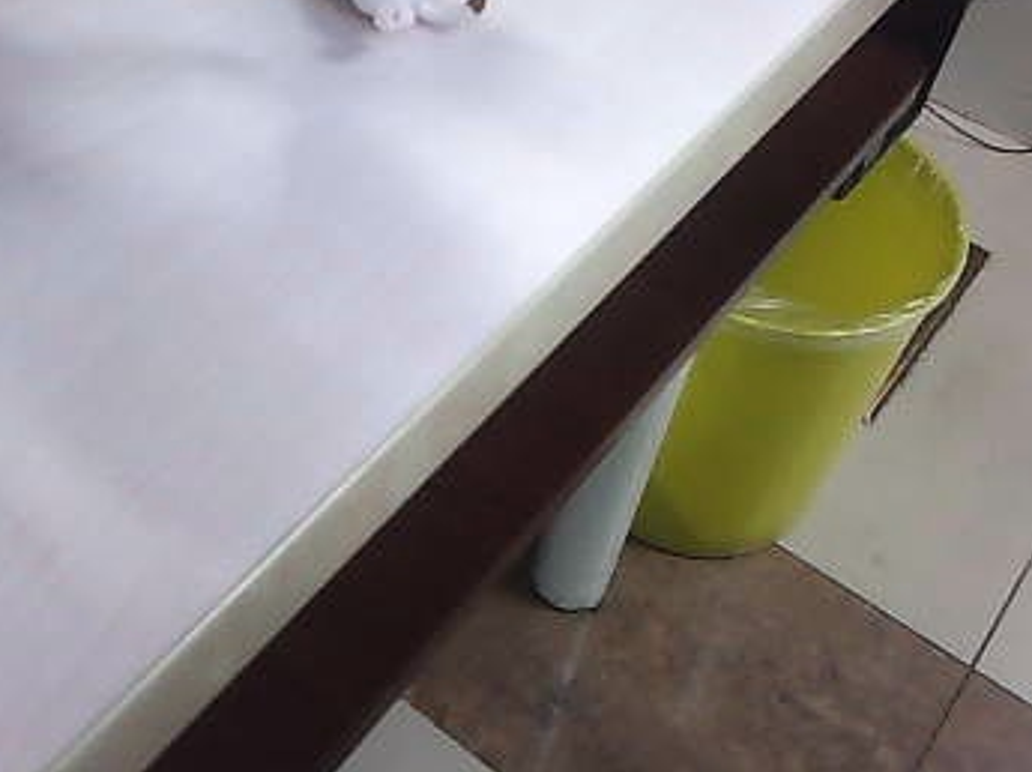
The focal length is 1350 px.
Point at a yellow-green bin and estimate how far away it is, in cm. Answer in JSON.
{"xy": [791, 369], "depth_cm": 89.0}
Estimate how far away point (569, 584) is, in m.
0.985
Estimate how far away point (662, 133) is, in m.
0.271
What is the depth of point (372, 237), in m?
0.247
